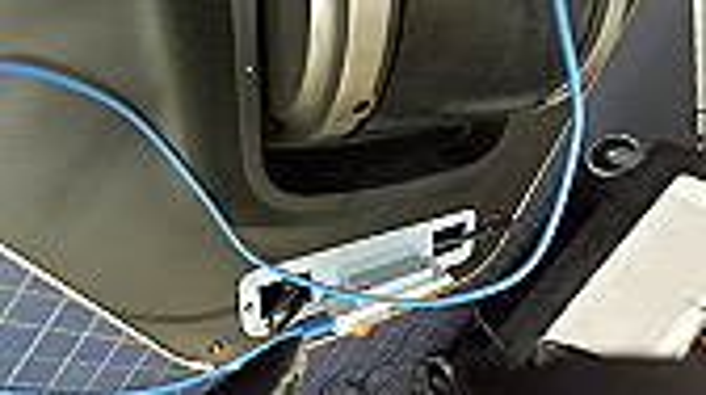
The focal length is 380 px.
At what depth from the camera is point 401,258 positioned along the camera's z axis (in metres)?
0.305

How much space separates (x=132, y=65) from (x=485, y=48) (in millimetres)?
163

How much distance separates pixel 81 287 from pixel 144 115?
0.100 metres

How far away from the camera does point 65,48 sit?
0.540 feet

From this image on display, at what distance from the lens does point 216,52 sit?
17.6 cm

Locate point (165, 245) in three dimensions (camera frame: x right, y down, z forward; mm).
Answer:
(-104, 22, 216)

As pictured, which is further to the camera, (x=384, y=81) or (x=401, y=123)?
(x=401, y=123)

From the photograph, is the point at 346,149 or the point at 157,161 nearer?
the point at 157,161

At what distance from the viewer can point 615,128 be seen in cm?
111.7

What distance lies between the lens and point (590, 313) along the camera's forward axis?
2.882ft

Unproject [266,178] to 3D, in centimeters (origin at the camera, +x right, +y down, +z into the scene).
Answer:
(-4.4, -1.6, 20.4)

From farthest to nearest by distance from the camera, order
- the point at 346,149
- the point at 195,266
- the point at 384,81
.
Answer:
the point at 346,149 > the point at 195,266 > the point at 384,81

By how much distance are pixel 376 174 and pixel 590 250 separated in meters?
0.901

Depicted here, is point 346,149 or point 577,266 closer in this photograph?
point 346,149

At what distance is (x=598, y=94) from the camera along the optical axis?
3.247ft

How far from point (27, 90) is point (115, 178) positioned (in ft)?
0.165

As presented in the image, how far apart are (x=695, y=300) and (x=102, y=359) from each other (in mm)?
1119

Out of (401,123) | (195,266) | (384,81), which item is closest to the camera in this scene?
(384,81)

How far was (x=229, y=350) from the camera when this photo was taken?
0.270 m

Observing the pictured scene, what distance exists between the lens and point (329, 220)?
26.4 centimetres

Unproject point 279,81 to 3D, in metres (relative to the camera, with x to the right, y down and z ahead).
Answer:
(-0.031, -0.057, 0.171)

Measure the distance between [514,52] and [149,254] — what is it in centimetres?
21.7

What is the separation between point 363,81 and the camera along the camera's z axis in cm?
14.4
